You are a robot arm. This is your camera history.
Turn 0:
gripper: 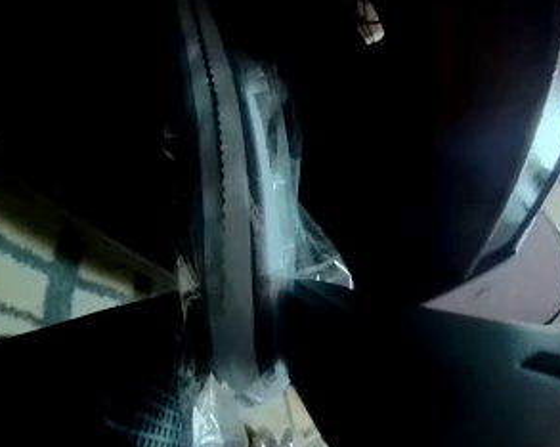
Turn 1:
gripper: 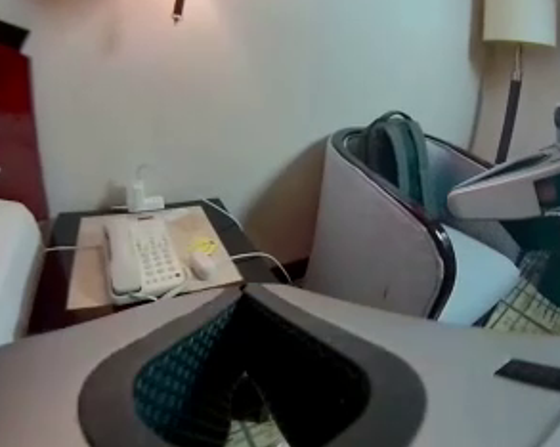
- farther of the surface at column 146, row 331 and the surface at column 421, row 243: the surface at column 421, row 243
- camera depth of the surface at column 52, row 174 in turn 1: 673 mm
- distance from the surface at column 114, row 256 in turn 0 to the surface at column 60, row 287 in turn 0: 64 mm
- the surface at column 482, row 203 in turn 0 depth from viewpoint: 189 mm
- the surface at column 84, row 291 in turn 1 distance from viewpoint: 527 mm
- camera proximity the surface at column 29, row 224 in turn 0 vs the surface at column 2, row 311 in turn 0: the surface at column 2, row 311 in turn 0
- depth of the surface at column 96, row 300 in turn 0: 211 mm
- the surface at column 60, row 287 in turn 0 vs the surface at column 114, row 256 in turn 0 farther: the surface at column 114, row 256 in turn 0
